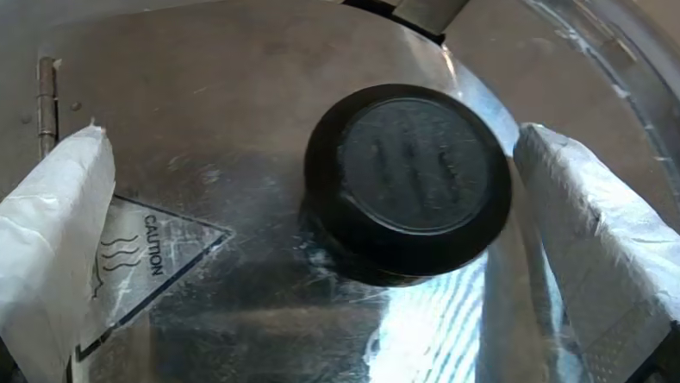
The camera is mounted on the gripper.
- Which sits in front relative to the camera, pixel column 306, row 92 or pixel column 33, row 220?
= pixel column 33, row 220
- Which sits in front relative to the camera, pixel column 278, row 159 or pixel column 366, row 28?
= pixel column 278, row 159
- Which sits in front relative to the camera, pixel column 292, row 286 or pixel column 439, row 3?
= pixel column 292, row 286
